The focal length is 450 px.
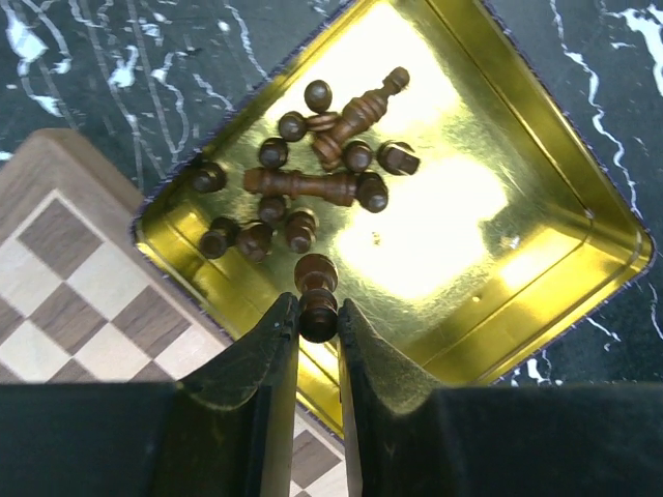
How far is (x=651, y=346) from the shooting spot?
27.1 centimetres

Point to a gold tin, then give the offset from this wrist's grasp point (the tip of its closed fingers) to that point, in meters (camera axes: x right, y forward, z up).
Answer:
[526,197], offset (0.108, 0.089, 0.046)

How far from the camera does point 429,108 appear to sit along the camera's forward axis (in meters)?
0.225

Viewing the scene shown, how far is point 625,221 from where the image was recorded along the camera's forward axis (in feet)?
0.655

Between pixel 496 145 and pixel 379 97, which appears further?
pixel 496 145

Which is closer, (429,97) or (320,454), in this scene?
(429,97)

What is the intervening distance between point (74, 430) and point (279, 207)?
0.186 meters

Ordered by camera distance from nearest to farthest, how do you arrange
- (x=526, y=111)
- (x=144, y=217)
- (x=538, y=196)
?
1. (x=144, y=217)
2. (x=526, y=111)
3. (x=538, y=196)

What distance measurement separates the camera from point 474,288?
25.2 centimetres

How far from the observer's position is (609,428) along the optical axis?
0.032 meters

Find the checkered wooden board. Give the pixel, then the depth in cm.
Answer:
(28, 300), 22.4 cm

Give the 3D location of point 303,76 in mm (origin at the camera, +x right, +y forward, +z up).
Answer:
(-14, 218, 84)

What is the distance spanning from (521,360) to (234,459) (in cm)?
18.5

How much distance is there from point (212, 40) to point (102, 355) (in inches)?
6.73

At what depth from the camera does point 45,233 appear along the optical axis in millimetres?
215

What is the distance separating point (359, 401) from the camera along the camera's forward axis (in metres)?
0.065

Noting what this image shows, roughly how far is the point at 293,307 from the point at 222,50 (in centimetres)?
15.0

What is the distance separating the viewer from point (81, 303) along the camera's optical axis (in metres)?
0.225

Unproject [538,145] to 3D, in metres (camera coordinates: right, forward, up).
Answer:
(0.106, 0.231, 0.053)
